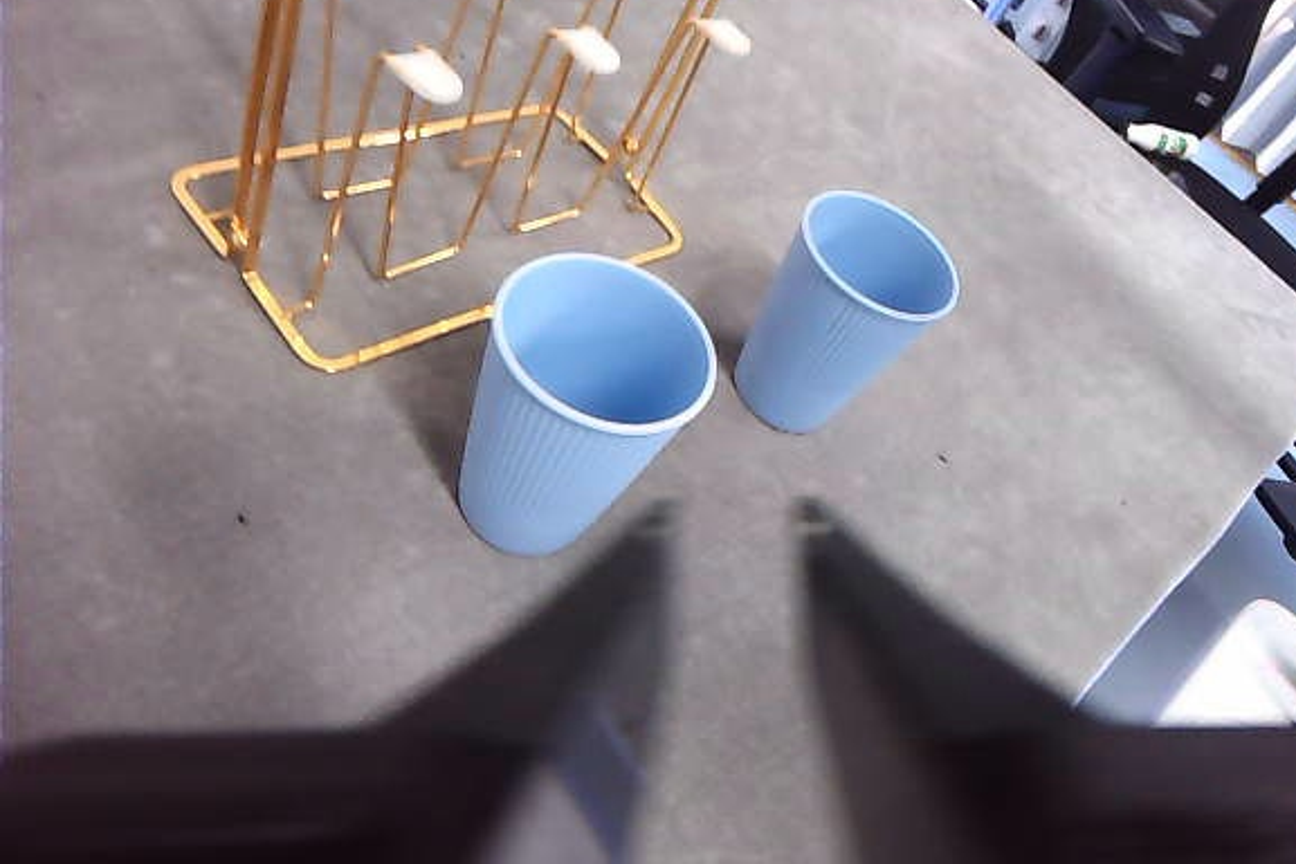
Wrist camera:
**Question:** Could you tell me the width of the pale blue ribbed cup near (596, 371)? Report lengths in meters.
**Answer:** Somewhere near 0.076 meters.

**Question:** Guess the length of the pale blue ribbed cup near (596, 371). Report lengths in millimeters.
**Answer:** It comes to about 117 millimeters.

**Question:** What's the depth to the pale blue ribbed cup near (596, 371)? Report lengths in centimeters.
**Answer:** 41.9 centimeters.

